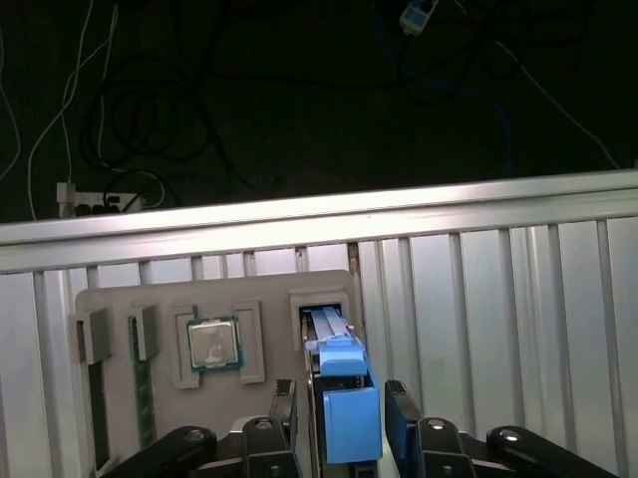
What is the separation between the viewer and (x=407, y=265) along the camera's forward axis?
11.99 inches

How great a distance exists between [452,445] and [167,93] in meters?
1.219

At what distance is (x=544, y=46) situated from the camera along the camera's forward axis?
44.75 inches

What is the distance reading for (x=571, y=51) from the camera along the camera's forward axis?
114.0cm

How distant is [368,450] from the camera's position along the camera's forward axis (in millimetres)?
143

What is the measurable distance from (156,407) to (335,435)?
0.651ft

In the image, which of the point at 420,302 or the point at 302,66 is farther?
the point at 302,66

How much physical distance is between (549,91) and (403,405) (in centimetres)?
130.2

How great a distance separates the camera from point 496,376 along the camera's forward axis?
30.6cm

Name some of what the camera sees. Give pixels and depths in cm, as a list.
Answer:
- grey parts tray [261,300]: 29.0 cm
- disk [344,419]: 14.3 cm
- processor chip [211,344]: 27.8 cm

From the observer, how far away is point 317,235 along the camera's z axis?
0.990 ft

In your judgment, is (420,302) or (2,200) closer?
(420,302)

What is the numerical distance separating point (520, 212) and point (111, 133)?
1147mm

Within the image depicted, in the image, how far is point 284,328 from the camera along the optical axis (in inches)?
11.44

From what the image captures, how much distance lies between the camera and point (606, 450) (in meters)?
0.309

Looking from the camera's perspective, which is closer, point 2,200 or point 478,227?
point 478,227

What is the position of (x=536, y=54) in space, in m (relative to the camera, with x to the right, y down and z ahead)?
(0.634, -0.554, 1.136)

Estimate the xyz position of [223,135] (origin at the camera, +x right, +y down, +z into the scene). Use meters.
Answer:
(-0.271, -0.308, 1.118)
